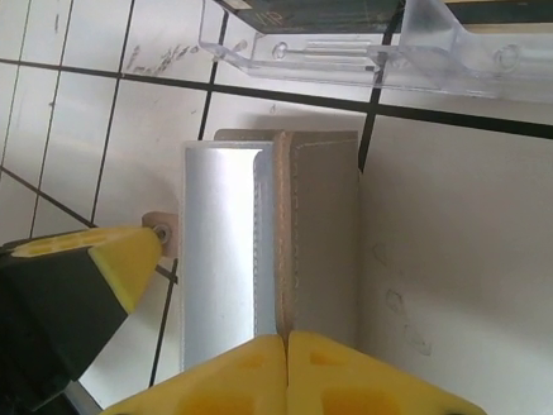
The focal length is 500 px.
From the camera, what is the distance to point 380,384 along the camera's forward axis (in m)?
0.073

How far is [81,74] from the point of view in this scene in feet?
1.174

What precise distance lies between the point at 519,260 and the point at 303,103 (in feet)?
0.336

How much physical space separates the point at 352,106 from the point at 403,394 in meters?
0.134

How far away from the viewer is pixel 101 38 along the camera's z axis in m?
0.338

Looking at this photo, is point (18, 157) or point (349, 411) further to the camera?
point (18, 157)

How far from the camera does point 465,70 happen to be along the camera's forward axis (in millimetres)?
156

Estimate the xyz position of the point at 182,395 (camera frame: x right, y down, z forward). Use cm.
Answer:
(-1.3, 2.6, 7.1)

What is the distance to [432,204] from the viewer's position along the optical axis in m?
0.163

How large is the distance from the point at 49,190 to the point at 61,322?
7.82 inches

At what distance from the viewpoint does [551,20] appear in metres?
0.130

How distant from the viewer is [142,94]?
0.969 ft

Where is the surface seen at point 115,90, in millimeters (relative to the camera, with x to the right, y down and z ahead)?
(-104, -76, 319)

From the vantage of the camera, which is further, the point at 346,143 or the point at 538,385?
the point at 346,143

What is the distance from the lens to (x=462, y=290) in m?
0.155

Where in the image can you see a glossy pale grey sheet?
(220,248)

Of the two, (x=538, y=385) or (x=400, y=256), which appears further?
(x=400, y=256)
